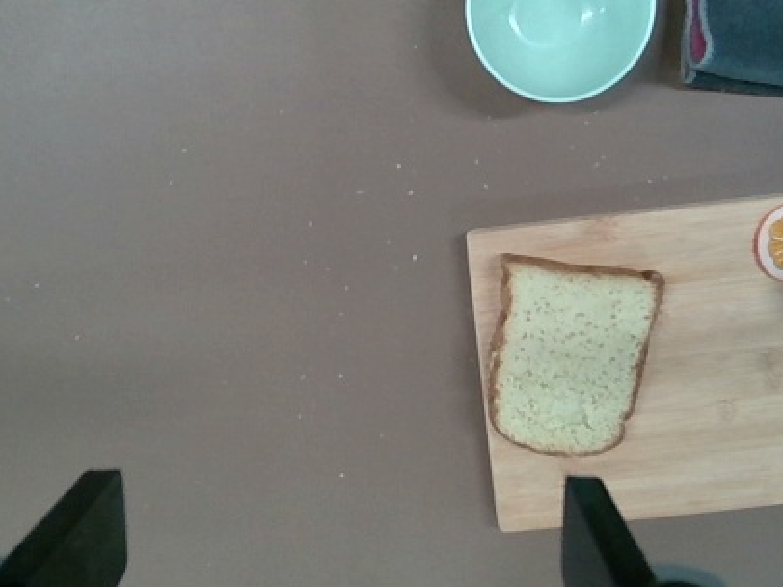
Along the tool axis, the slice @ (569, 348) sits beyond the tool tip by 36.9 cm.
The displacement from the fingertips to the green bowl @ (560, 4) in the end-effector frame is 12.4 cm to the right, 16.7 cm up and 36.7 cm forward.
Relative to the gripper, the slice @ (569, 348) is on the right.
